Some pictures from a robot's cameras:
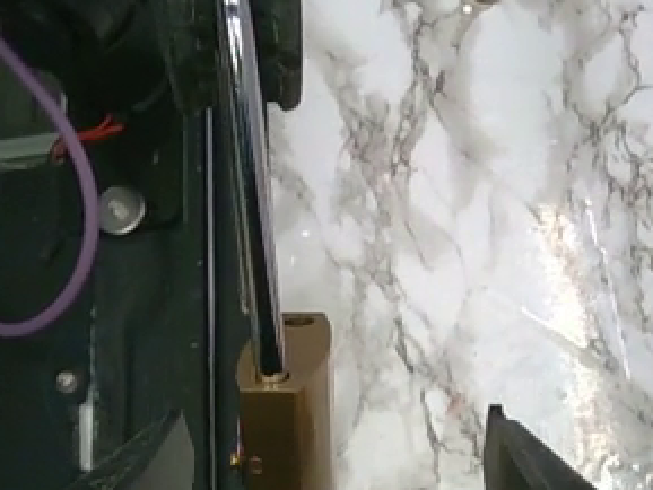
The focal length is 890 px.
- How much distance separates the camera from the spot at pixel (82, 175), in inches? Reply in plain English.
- Roughly 19.6 in.
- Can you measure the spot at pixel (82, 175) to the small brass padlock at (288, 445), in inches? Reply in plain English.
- roughly 15.9 in
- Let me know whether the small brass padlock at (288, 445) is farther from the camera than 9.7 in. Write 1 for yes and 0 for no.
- 0
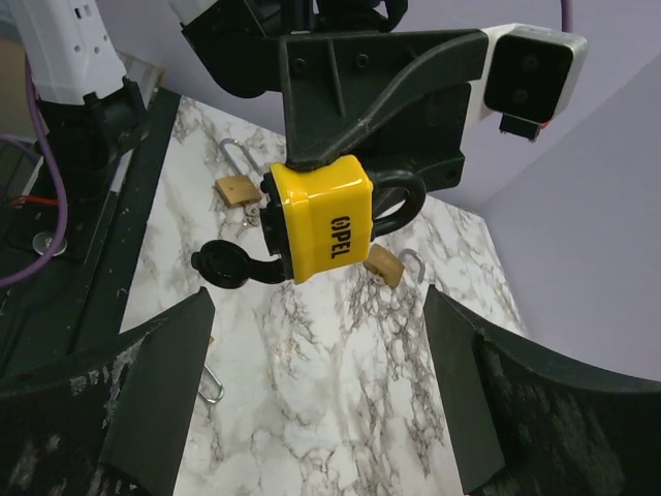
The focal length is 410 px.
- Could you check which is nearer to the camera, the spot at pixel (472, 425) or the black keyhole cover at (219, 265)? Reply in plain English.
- Looks like the spot at pixel (472, 425).
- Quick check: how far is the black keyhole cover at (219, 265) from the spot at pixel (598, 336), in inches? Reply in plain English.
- Estimated: 28.9 in.
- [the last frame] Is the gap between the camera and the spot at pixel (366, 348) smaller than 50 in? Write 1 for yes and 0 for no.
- 1
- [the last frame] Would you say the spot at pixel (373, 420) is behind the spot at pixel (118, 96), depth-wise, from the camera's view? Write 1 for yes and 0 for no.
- 1
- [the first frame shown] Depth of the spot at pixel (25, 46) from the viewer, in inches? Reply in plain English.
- About 18.2 in.
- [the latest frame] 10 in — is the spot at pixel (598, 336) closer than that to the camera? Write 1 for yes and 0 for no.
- 0
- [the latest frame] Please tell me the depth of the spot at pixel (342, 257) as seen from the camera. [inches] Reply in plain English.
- The spot at pixel (342, 257) sits about 6.4 in away.
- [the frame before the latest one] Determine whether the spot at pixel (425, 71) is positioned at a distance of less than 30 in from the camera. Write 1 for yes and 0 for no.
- 1
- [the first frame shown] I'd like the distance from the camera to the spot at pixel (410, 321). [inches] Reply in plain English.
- Roughly 18.2 in from the viewpoint.
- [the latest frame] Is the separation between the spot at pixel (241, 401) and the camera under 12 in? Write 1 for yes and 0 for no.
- 0
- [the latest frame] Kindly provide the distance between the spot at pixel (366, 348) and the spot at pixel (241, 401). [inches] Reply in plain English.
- Straight line: 7.7 in.
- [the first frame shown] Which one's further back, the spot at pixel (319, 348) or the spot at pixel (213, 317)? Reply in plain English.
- My answer is the spot at pixel (213, 317).
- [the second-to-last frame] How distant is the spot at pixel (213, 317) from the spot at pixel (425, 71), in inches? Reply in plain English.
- Around 7.3 in, point to point.
